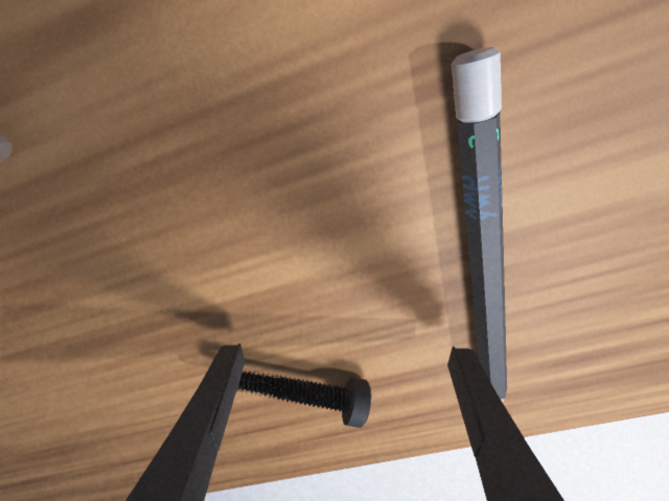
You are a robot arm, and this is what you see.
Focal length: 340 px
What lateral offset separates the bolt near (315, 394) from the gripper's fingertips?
Left 0.9 cm.
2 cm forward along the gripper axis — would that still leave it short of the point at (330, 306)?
No.
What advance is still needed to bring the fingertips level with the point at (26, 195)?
0.9 cm.
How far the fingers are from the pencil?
5.7 cm.
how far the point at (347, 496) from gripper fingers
11.4 cm.
